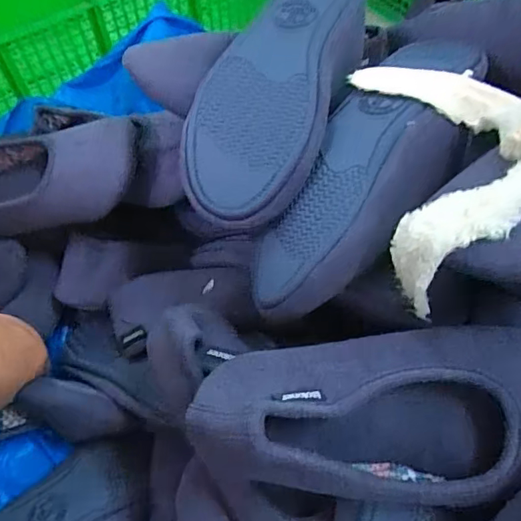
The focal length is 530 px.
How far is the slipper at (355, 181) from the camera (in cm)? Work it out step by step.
Edges: (481, 50), (253, 296)
True size across the view ≈ 23.3 cm
Size in pixels = sqrt((481 - 253)^2 + (296 - 50)^2) = 335 px
Depth = focal length * true size / size in pixels = 530 * 23.3 / 335 = 36.9 cm
